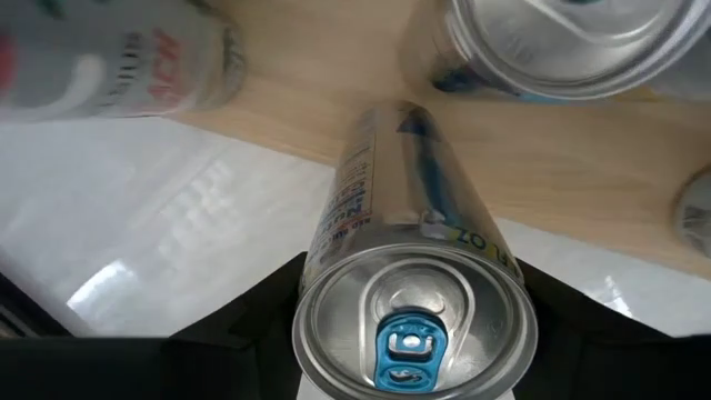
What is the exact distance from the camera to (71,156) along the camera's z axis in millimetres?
269

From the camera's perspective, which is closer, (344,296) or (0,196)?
(344,296)

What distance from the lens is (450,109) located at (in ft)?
0.659

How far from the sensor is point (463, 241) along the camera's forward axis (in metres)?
0.071

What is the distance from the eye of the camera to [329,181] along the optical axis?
0.265 meters

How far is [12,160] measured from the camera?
0.892 ft

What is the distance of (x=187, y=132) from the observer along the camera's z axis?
10.21 inches

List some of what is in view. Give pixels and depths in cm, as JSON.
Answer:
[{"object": "blue-tabbed can", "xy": [413, 332], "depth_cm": 7.3}]

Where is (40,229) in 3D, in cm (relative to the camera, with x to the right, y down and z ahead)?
(-25.7, 2.0, 28.7)

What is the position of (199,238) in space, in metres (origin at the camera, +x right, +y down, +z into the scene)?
(-0.126, 0.027, 0.283)

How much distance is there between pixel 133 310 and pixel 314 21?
0.910 feet

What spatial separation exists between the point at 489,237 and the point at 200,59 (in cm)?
13.3

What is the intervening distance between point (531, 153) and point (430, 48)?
0.083 metres

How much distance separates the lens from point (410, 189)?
0.283ft

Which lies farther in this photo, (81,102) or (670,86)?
(670,86)

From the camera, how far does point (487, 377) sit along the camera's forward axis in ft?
0.257

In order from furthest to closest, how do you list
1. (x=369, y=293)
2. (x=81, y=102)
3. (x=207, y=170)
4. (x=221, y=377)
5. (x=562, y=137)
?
(x=207, y=170) → (x=562, y=137) → (x=81, y=102) → (x=369, y=293) → (x=221, y=377)

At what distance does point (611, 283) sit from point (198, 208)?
327 mm
